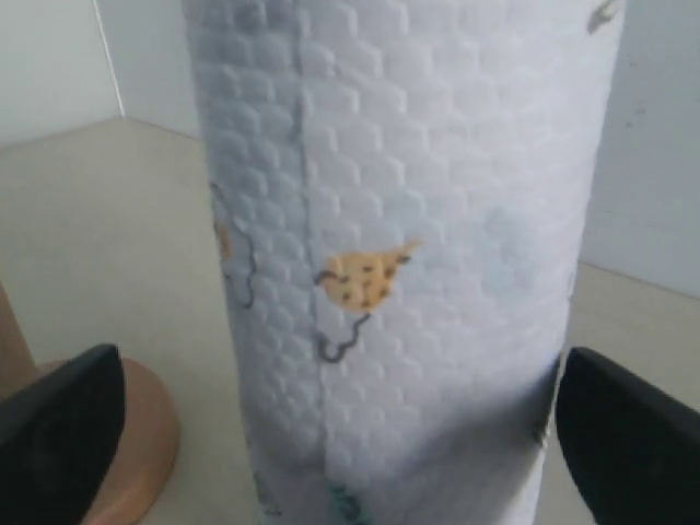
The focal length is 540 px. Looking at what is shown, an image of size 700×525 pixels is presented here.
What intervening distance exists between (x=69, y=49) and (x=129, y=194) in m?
0.343

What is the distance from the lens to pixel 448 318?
3.60 inches

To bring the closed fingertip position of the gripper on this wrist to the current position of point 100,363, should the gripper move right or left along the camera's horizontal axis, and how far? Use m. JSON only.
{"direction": "left", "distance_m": 0.048}

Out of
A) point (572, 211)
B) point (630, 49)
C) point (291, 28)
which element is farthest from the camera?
point (630, 49)

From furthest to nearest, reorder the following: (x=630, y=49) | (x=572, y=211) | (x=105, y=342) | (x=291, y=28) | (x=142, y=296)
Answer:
(x=142, y=296) → (x=105, y=342) → (x=630, y=49) → (x=572, y=211) → (x=291, y=28)

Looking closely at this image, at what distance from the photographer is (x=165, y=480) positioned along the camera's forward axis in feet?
0.853

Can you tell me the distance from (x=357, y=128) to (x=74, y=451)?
0.255 ft

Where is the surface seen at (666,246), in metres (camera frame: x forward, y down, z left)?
(0.355, 0.004, -0.208)

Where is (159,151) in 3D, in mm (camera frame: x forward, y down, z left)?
(704, -116, 246)

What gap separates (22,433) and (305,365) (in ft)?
0.150

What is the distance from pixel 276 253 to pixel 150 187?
54.6cm

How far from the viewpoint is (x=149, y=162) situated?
2.191 feet

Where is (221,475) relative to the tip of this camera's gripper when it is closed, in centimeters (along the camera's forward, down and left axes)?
(14.1, 8.1, 6.0)

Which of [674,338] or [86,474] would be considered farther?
[674,338]

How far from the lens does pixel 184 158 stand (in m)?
0.675

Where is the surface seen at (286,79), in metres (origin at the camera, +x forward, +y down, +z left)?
(0.077, -0.023, 0.009)

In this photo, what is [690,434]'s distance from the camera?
0.273ft

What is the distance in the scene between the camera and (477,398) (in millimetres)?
101

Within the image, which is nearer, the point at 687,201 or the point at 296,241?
the point at 296,241

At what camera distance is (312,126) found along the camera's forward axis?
0.079 metres

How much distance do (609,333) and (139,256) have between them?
0.362 m

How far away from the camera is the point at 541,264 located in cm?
9.4

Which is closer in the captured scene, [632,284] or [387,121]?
[387,121]

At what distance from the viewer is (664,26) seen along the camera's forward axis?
0.307 meters

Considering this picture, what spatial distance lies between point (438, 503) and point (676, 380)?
0.803 feet

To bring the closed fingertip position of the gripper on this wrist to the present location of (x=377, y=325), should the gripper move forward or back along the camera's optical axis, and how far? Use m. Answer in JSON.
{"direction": "back", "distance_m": 0.028}

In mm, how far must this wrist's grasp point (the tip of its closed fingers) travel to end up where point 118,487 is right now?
179
